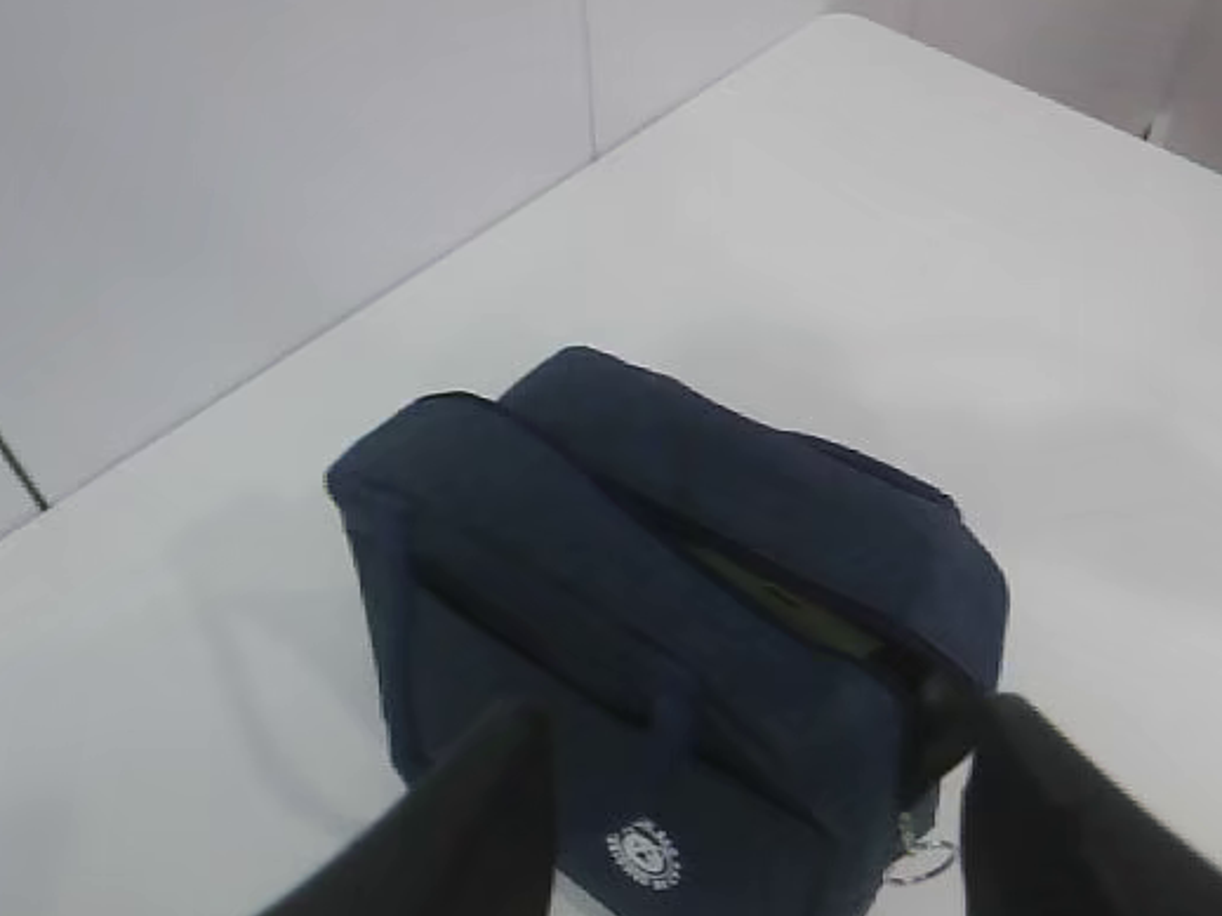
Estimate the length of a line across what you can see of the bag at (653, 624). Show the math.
Actual size ≈ 25.4 cm
Opposite edges: (375, 431), (934, 819)
Apparent size = √((934 - 375)² + (819 - 431)²) = 680 px
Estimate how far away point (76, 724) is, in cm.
52.6
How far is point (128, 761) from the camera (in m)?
0.515
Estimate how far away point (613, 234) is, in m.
0.767
